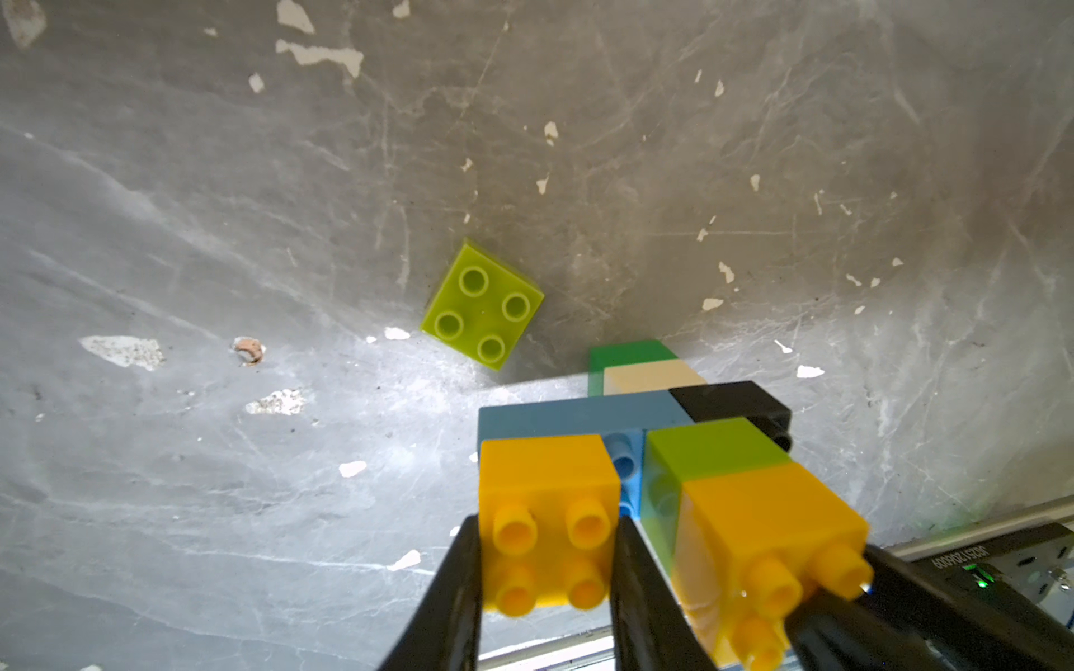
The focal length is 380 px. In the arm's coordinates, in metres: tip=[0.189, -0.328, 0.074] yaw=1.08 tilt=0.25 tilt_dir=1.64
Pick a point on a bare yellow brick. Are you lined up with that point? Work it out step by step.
Bare yellow brick: pixel (546, 477)
Where the gripper would land: (540, 541)
Error right in the image: about 0.001 m
Error up in the image: about 0.021 m
Image right, in the arm's axes = (cos(yaw), sin(yaw)) = (cos(1.08), sin(1.08)) = (0.471, 0.882)
Image up, in the arm's axes = (-sin(yaw), cos(yaw)) = (-0.882, 0.471)
Move = error right * image right + error up * image up = 0.001 * (0.471, 0.882) + 0.021 * (-0.882, 0.471) = (-0.018, 0.011) m
Target = tip + move = (0.189, -0.328) + (-0.018, 0.011) = (0.171, -0.317) m
Length of the move = sqrt((-0.018)^2 + 0.011^2) = 0.021 m
Lined up (within 0.02 m)? 0.021 >= 0.02, so no
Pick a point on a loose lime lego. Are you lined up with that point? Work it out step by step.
Loose lime lego: pixel (483, 306)
Where the gripper would land: (540, 541)
Error right in the image: about -0.008 m
Error up in the image: about 0.045 m
Image right, in the arm's axes = (cos(yaw), sin(yaw)) = (cos(1.08), sin(1.08)) = (0.471, 0.882)
Image up, in the arm's axes = (-sin(yaw), cos(yaw)) = (-0.882, 0.471)
Move = error right * image right + error up * image up = -0.008 * (0.471, 0.882) + 0.045 * (-0.882, 0.471) = (-0.043, 0.014) m
Target = tip + move = (0.189, -0.328) + (-0.043, 0.014) = (0.146, -0.314) m
Length of the move = sqrt((-0.043)^2 + 0.014^2) = 0.045 m
Lined up (within 0.02 m)? 0.045 >= 0.02, so no
